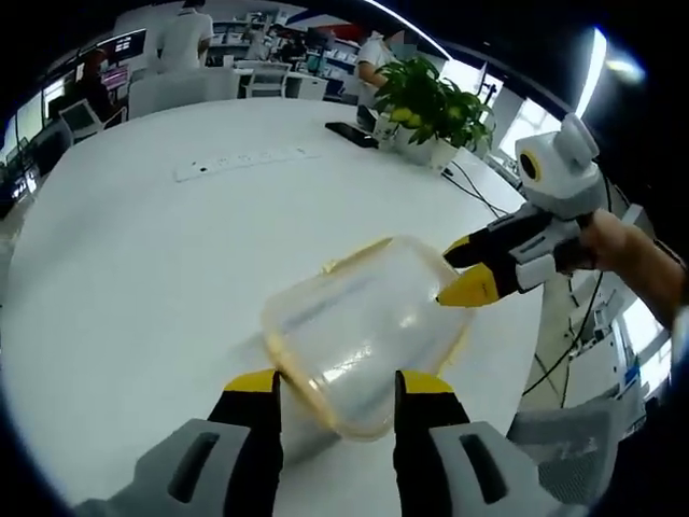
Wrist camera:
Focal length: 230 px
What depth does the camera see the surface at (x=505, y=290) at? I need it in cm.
13.1 cm.
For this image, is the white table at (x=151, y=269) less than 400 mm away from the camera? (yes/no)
Yes.
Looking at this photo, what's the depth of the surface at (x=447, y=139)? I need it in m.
0.530 m.
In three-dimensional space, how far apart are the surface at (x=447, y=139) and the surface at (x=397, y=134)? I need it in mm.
150 mm.
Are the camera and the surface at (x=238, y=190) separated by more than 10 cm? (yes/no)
Yes.
